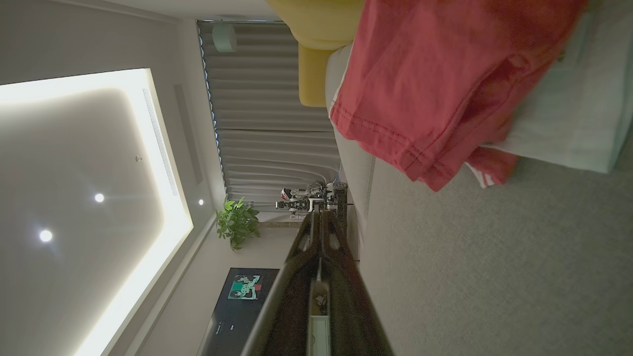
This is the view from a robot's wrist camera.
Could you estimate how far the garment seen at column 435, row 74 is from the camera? The camera sees the garment seen at column 435, row 74 at a depth of 14.0 centimeters.
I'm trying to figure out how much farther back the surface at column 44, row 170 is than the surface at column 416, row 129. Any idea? From the viewpoint, the surface at column 44, row 170 is farther than the surface at column 416, row 129 by approximately 117.3 centimeters.
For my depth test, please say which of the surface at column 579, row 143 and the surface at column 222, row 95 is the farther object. Looking at the surface at column 579, row 143 and the surface at column 222, row 95, the one further back is the surface at column 222, row 95.
